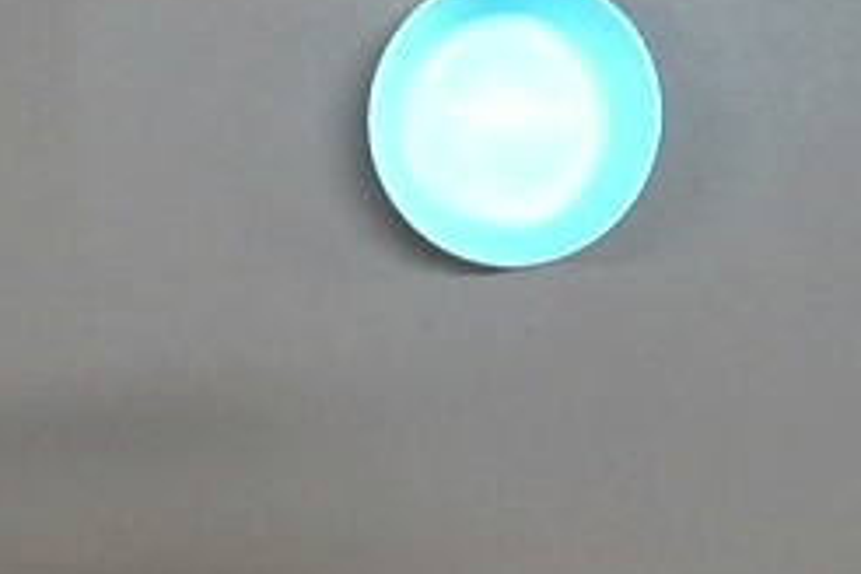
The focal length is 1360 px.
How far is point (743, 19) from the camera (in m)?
0.584
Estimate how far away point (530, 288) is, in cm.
60.8
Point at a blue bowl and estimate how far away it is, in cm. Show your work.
Pixel: (516, 89)
Edges: (369, 117), (659, 117)
Size in pixels = 659 - 369 = 290 px
Actual size ≈ 12.2 cm
Distance from the camera = focal length × actual size / size in pixels = 1360 × 12.2 / 290 = 57.2 cm
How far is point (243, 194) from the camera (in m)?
0.604
